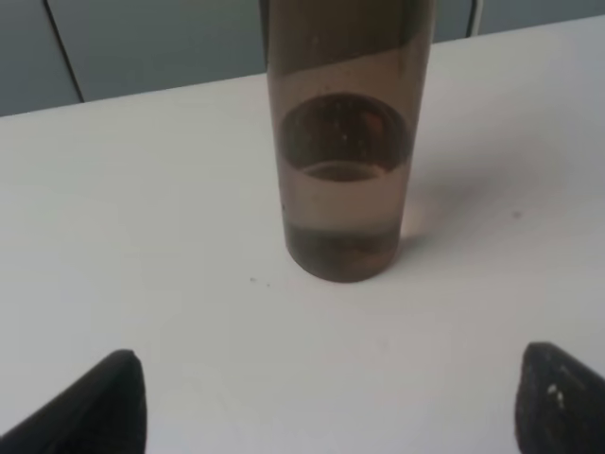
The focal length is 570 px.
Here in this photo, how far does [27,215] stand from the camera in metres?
0.338

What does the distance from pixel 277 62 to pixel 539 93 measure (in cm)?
25.5

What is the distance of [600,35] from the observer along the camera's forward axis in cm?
45.4

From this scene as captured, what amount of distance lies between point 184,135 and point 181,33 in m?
0.182

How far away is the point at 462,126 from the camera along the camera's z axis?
384 mm

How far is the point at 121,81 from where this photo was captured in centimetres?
54.3

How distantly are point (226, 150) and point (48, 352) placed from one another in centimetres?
16.3

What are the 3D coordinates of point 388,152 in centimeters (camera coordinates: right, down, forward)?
(3.7, -3.0, 24.4)

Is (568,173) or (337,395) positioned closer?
(337,395)

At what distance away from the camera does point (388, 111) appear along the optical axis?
0.228 m

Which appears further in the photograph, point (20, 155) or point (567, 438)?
point (20, 155)

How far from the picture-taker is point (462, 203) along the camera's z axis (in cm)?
33.5

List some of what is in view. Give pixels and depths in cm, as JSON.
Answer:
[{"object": "white table", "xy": [143, 237], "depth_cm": 32.4}, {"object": "bottle", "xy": [344, 170], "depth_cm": 24.6}]

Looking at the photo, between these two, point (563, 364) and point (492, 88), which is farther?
point (492, 88)

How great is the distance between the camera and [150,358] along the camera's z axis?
0.270 metres

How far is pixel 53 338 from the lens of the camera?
280mm

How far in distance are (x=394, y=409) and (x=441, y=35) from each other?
433 mm

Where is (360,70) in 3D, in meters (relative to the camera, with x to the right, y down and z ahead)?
(0.022, -0.056, 0.212)
